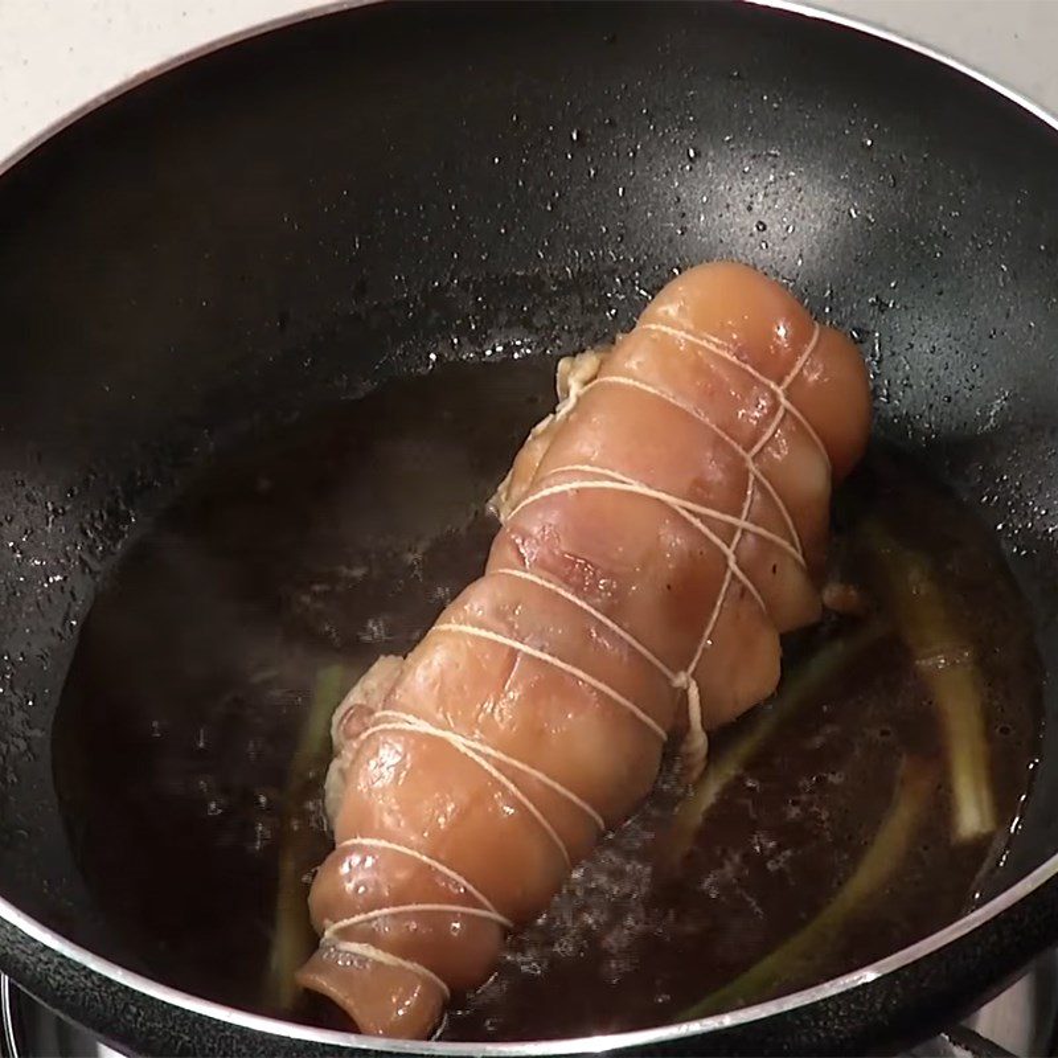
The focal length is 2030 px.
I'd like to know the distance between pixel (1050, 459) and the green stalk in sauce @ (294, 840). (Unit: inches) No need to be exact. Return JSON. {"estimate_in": 8}
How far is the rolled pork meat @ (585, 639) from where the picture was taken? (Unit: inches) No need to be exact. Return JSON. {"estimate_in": 18}
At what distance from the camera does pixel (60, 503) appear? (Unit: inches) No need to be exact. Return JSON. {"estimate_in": 21}
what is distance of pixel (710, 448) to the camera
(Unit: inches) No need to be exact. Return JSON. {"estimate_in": 19}
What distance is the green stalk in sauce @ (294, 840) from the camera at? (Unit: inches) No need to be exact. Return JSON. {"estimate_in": 19}
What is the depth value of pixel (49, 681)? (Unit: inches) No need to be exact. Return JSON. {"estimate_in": 20}
